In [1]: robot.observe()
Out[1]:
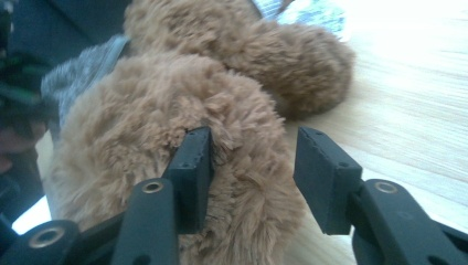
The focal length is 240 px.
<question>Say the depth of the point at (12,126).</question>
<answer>183 mm</answer>
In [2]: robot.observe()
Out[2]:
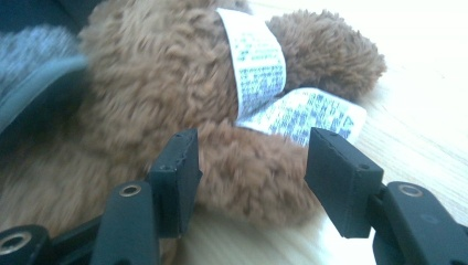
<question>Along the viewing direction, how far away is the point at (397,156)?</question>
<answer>168 mm</answer>
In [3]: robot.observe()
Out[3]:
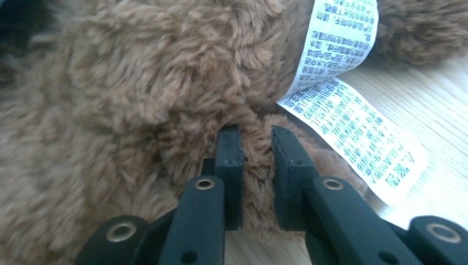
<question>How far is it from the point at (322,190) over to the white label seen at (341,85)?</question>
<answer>78 mm</answer>
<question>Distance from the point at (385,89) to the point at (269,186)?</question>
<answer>109 mm</answer>
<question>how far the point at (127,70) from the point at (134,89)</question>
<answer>7 mm</answer>
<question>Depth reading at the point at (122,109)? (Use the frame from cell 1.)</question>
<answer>98 mm</answer>
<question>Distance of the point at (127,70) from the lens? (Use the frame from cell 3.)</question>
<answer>89 mm</answer>
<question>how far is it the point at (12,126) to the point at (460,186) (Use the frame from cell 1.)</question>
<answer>301 mm</answer>
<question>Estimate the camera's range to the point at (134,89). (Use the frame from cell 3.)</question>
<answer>88 mm</answer>
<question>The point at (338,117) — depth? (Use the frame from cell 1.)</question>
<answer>191 mm</answer>
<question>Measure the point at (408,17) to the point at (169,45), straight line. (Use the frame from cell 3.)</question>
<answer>131 mm</answer>
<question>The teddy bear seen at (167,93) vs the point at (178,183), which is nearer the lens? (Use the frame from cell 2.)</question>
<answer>The point at (178,183)</answer>
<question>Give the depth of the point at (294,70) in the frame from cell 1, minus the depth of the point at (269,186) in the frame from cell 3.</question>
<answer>74 mm</answer>
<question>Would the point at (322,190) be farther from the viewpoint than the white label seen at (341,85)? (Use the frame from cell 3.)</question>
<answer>No</answer>
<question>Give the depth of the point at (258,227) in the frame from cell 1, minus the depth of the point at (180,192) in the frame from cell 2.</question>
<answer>22 mm</answer>
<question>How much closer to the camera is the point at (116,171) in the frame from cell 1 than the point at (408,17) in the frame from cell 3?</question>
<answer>37 mm</answer>
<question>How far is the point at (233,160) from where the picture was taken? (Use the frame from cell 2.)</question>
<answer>139 mm</answer>
